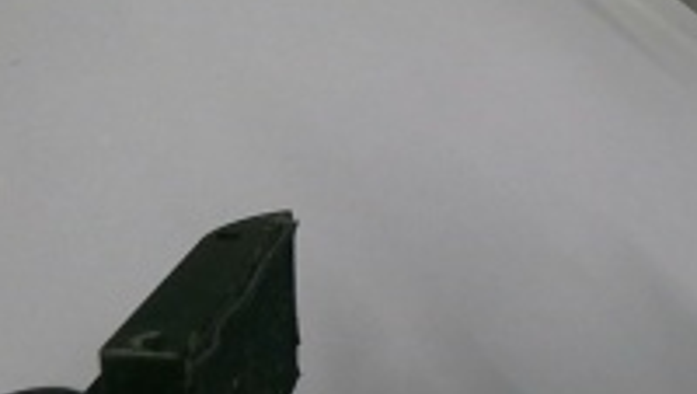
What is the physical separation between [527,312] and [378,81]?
70 mm

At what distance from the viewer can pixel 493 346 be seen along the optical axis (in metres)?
0.139

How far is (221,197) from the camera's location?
6.38 inches

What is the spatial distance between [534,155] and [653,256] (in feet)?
0.116

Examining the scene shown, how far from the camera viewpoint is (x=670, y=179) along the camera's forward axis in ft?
0.540

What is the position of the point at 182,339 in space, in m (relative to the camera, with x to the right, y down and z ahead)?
(-0.014, 0.013, 0.069)

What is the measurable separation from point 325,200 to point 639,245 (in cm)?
6.7

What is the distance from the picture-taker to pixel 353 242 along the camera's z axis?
0.154 meters

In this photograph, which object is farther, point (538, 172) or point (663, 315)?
point (538, 172)

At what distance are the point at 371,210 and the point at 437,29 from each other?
0.208ft

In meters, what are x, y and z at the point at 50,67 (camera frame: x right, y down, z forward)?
(-0.068, -0.030, 0.187)

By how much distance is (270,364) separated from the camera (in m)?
0.087

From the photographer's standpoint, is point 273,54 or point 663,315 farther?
point 273,54

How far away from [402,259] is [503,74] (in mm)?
62

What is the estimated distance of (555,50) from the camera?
19.3 centimetres

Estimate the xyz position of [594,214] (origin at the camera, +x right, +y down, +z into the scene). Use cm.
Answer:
(5.3, 0.4, 15.8)

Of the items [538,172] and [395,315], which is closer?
[395,315]

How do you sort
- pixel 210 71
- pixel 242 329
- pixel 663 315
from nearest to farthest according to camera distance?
pixel 242 329 → pixel 663 315 → pixel 210 71

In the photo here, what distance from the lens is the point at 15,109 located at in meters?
0.178

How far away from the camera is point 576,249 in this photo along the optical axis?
0.152 metres

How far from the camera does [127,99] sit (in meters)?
0.180

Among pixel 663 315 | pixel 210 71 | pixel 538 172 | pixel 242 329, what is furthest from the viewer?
pixel 210 71

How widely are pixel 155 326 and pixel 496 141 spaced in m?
0.115
